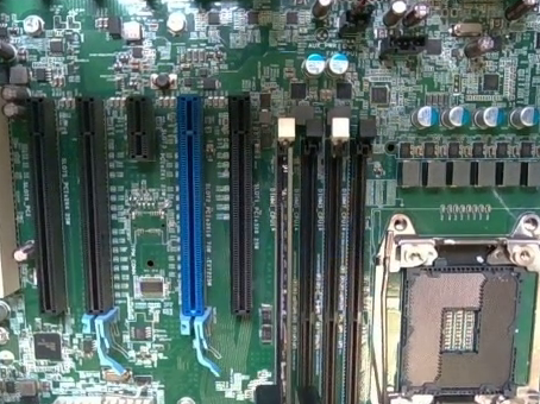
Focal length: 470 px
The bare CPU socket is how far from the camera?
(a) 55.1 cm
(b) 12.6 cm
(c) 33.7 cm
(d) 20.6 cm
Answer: d
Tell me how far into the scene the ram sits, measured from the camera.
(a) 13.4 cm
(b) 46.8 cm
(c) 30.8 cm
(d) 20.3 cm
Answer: d
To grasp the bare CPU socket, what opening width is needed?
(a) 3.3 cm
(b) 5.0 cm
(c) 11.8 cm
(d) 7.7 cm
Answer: b
